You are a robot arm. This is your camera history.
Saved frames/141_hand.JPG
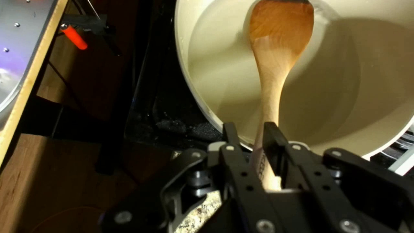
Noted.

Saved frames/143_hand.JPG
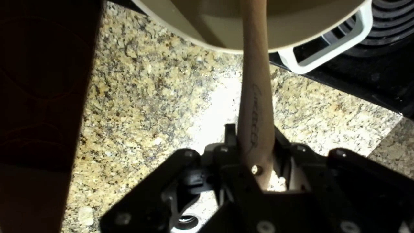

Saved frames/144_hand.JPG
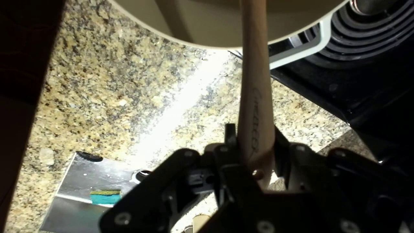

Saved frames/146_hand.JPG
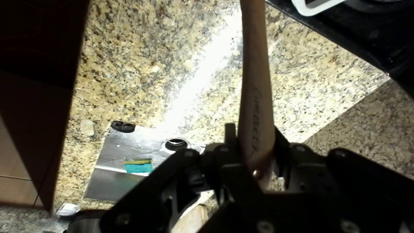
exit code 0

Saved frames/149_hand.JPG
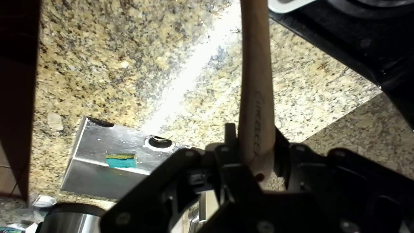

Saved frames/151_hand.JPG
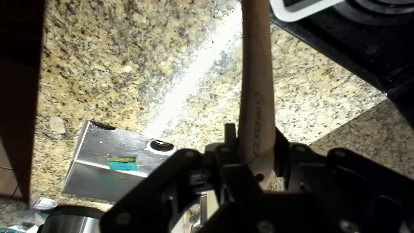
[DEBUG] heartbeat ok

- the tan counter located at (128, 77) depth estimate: 17.1 inches
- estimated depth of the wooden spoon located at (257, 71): 5.7 inches
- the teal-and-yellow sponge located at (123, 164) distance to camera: 38.4 inches
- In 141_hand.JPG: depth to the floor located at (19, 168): 43.4 inches
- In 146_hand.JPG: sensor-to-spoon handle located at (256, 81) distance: 5.8 inches
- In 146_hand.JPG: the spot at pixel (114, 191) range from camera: 39.0 inches
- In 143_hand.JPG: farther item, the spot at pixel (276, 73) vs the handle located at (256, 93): the spot at pixel (276, 73)
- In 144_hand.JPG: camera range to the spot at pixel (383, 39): 13.1 inches
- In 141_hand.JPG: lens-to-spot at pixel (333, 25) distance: 12.7 inches
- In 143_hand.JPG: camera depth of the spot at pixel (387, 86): 15.4 inches
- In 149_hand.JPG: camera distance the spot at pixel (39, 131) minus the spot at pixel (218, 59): 5.8 inches
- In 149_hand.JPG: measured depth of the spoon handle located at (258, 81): 5.7 inches
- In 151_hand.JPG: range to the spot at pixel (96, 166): 39.6 inches
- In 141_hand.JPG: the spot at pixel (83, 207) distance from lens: 43.0 inches
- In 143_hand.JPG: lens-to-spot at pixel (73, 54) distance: 44.2 inches
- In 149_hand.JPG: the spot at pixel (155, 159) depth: 39.9 inches
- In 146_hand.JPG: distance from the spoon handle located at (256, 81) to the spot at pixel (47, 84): 62.2 inches
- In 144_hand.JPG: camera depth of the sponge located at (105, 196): 37.4 inches
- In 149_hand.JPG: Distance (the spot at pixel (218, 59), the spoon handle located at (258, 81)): 11.2 inches
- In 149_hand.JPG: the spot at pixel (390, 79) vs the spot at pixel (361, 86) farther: the spot at pixel (361, 86)
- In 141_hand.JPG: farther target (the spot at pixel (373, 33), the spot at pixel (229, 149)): the spot at pixel (373, 33)
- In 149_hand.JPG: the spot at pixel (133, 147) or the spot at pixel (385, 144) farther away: the spot at pixel (133, 147)
